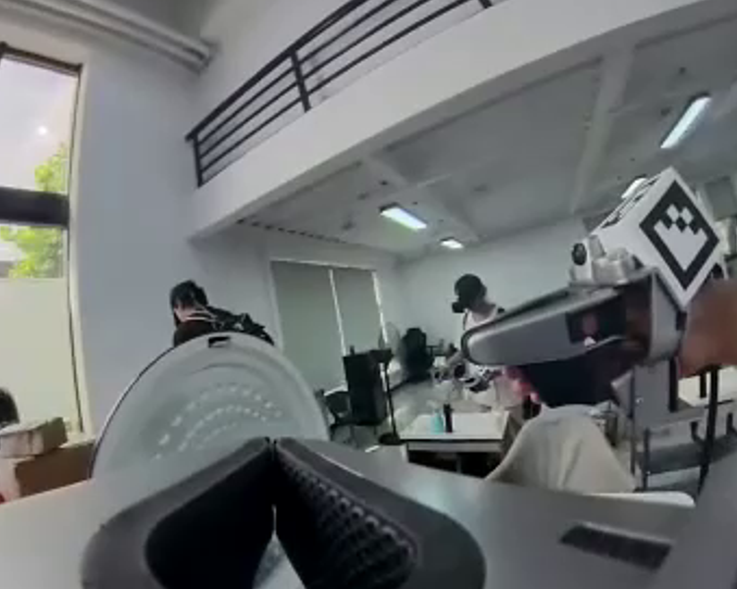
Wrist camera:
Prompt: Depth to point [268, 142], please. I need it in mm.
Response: 2476 millimeters

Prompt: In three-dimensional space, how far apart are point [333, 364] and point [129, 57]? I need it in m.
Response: 4.80 meters

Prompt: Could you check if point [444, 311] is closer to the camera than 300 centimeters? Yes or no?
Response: no

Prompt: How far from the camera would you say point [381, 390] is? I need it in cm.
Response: 455 centimeters

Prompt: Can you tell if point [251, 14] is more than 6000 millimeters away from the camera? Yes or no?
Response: no

